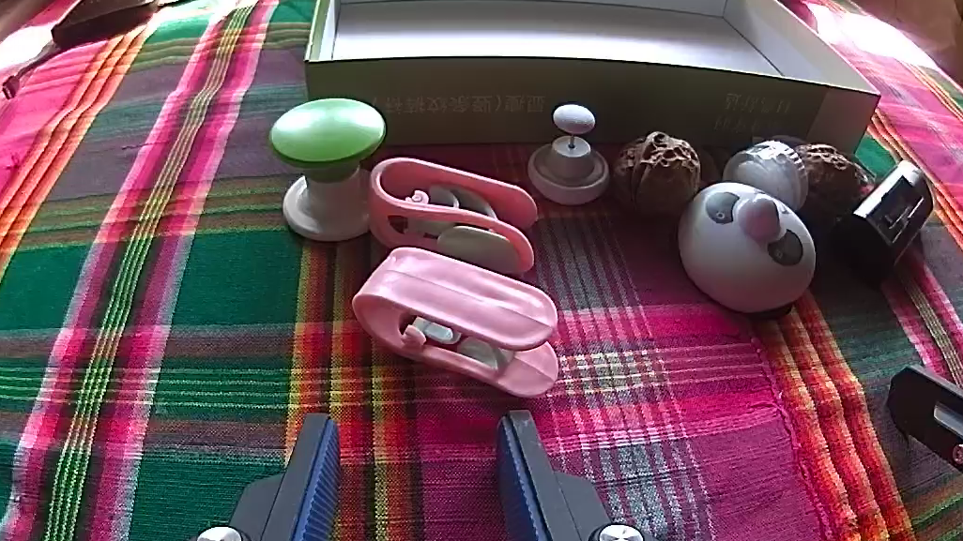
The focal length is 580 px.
If a banner gradually covered the image from the bottom up, which of the pink clip near (450, 313) or the green-topped mushroom knob near (324, 140) would be hidden first?
The pink clip.

Dragging the plaid cloth near (74, 326) to the left in the image: away from the centre or toward the centre?
Away from the centre.

